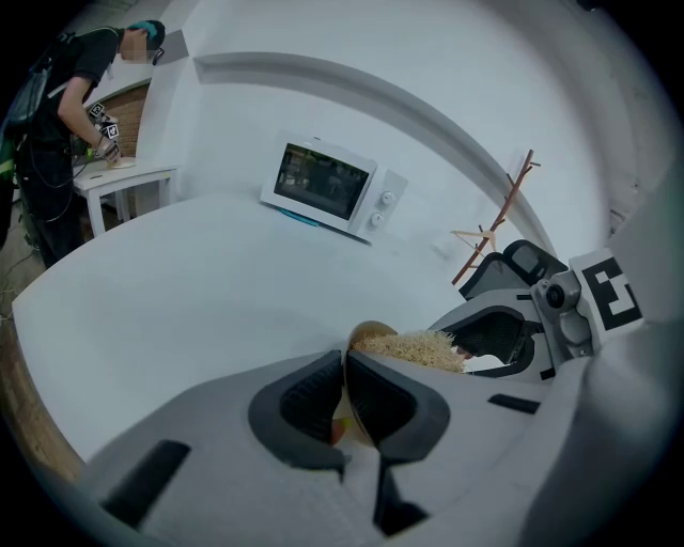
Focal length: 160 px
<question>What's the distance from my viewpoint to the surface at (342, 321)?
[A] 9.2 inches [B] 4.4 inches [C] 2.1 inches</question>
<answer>[A] 9.2 inches</answer>
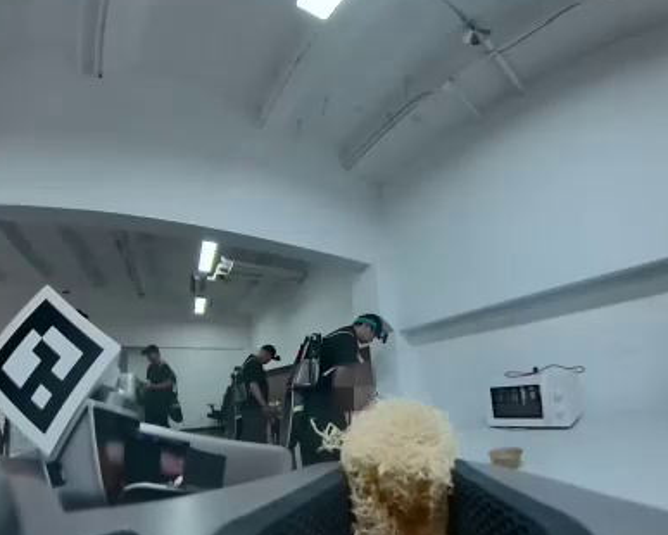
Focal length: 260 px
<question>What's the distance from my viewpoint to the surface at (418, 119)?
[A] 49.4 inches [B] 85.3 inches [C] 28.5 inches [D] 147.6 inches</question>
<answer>[B] 85.3 inches</answer>
